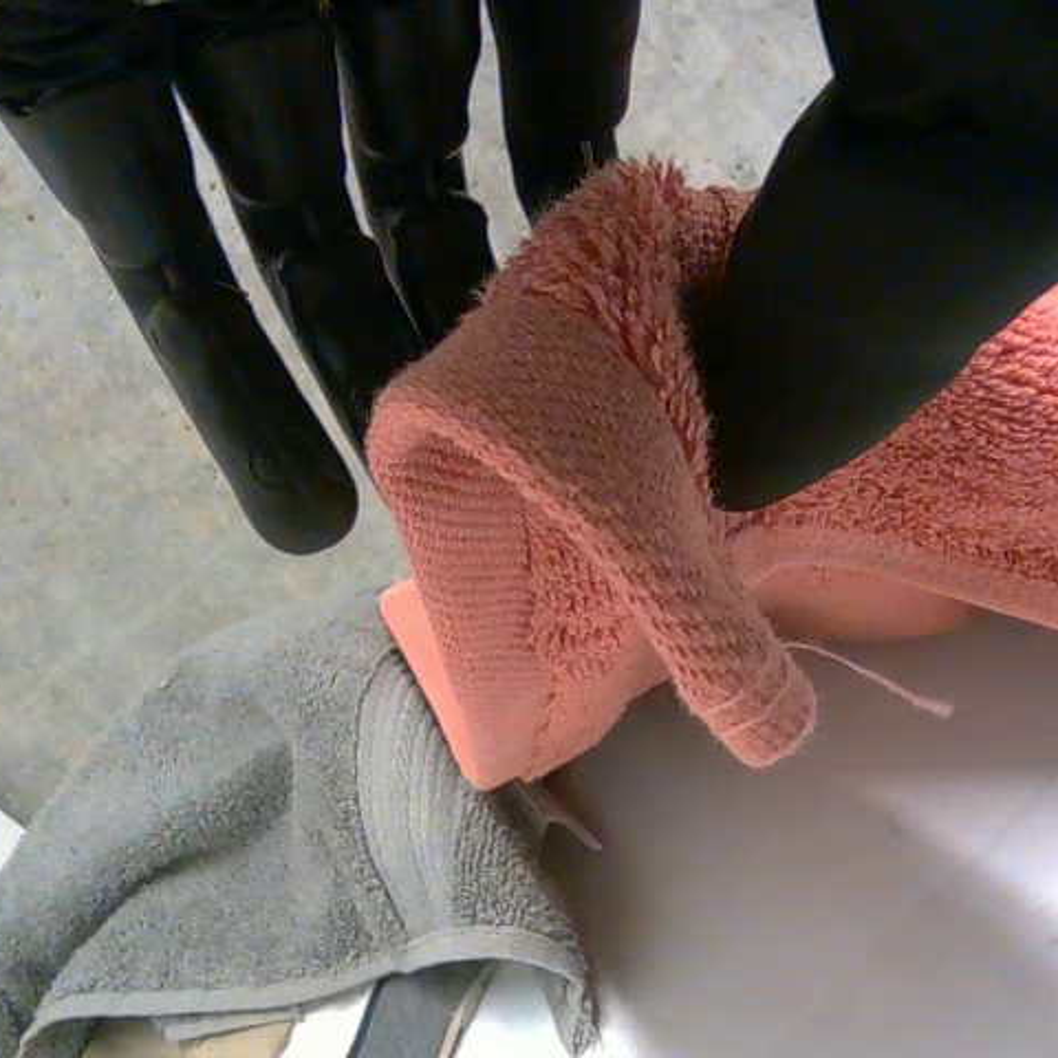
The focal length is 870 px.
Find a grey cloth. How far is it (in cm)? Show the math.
Location: (274, 843)
Edges: (267, 619), (271, 1011)
Size in the image = sqrt((271 - 267)^2 + (1011 - 619)^2) = 392 px
Real size: about 14.8 cm
Depth = focal length * real size / size in the image = 870 * 14.8 / 392 = 32.8 cm
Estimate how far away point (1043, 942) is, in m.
0.18
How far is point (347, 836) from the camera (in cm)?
29.7
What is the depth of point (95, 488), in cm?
63.7
